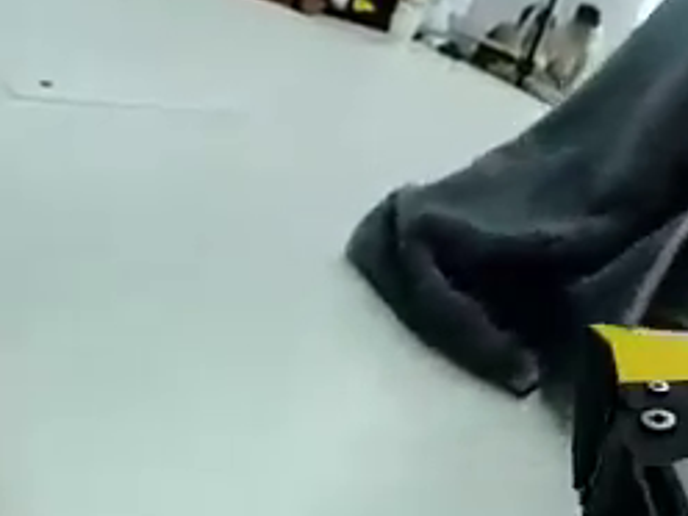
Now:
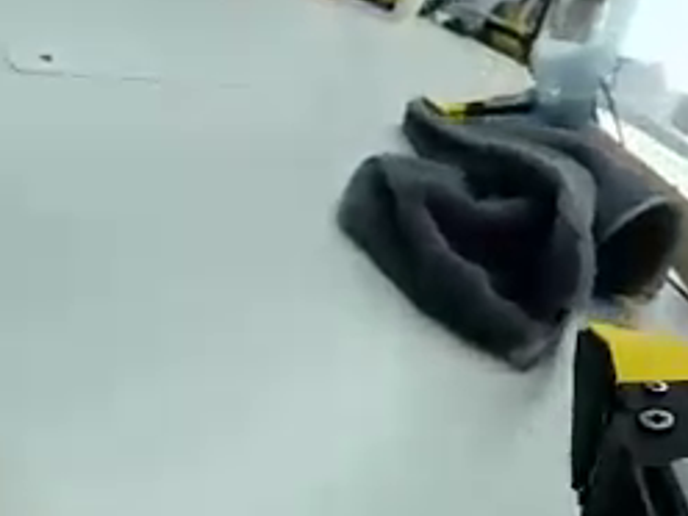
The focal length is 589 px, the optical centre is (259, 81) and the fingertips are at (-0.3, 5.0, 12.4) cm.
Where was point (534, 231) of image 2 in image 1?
[538, 261]
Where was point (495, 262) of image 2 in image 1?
[496, 293]
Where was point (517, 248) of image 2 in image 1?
[521, 278]
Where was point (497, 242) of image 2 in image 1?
[500, 274]
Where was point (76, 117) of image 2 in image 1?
[77, 145]
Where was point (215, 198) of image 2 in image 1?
[220, 230]
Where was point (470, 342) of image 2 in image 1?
[472, 374]
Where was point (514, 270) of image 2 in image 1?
[519, 300]
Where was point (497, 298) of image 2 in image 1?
[497, 330]
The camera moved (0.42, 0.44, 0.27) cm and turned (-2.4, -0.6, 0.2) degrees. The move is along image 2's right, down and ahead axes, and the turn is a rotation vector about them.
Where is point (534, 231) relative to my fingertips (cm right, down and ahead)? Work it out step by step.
In image 1: (538, 261)
Lens distortion: too large to triangulate
Depth by eye ≈ 29.2 cm
Right of the camera ≈ 15.1 cm
Down from the camera ≈ 8.3 cm
Offset = (right, down, depth) - fingertips = (15.1, 8.3, 29.2) - (-0.3, 5.0, 12.4) = (15.4, 3.3, 16.8) cm
If I closed now, would that point be between the fingertips? no
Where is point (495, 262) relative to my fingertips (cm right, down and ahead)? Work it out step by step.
In image 1: (496, 293)
Lens distortion: too large to triangulate
Depth by eye ≈ 29.3 cm
Right of the camera ≈ 12.9 cm
Down from the camera ≈ 9.9 cm
Offset = (right, down, depth) - fingertips = (12.9, 9.9, 29.3) - (-0.3, 5.0, 12.4) = (13.2, 4.9, 16.9) cm
If I closed now, would that point be between the fingertips? no
